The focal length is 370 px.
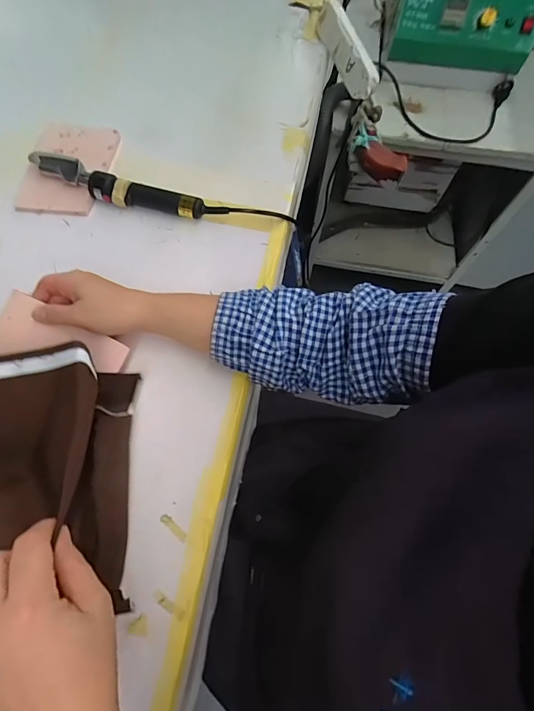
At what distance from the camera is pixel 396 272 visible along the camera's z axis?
1.27 meters

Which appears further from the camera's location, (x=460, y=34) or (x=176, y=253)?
(x=460, y=34)

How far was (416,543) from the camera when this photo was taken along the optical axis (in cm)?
25.5

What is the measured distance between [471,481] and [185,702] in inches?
14.52

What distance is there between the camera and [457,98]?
0.87m

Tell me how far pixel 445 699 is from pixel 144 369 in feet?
1.10

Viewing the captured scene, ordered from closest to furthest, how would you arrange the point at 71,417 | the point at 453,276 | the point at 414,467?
the point at 414,467 < the point at 71,417 < the point at 453,276

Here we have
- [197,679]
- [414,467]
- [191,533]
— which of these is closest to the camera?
[414,467]

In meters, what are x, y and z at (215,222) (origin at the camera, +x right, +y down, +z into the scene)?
(-0.072, -0.188, 0.511)

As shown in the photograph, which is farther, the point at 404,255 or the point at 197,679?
the point at 404,255

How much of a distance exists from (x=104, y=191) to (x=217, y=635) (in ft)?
1.98

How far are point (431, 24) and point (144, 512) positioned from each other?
3.581ft

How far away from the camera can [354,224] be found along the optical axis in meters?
1.27

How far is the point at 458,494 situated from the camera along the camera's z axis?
24.7 centimetres

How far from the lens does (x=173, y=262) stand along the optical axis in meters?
0.51

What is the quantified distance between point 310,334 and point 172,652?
304mm

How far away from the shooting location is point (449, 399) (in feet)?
0.95

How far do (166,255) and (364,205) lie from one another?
977 millimetres

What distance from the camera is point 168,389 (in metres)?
0.41

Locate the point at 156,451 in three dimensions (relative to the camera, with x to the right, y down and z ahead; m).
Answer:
(-0.113, 0.096, 0.387)

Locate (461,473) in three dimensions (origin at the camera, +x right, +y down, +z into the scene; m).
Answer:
(0.126, 0.076, 0.256)

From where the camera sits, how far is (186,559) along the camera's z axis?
368 mm

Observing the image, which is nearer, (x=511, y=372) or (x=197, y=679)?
(x=511, y=372)
